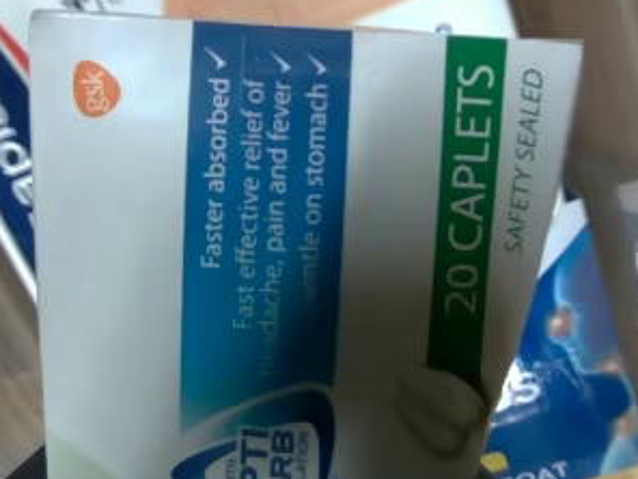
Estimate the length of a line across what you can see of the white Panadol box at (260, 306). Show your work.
Real span ≈ 4.9 cm
Opposite edges: (38, 302), (525, 311)
Span in pixels = √((525 − 38)² + (311 − 302)²) = 487 px
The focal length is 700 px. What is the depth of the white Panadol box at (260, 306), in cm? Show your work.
Depth = focal length × real span ÷ span in pixels = 700 × 4.9 ÷ 487 = 7.0 cm
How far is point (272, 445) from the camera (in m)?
0.071
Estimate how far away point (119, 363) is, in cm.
7.1
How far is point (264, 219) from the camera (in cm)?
6.7
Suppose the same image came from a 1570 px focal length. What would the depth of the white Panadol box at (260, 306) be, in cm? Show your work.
Depth = focal length × real span ÷ span in pixels = 1570 × 4.9 ÷ 487 = 15.8 cm
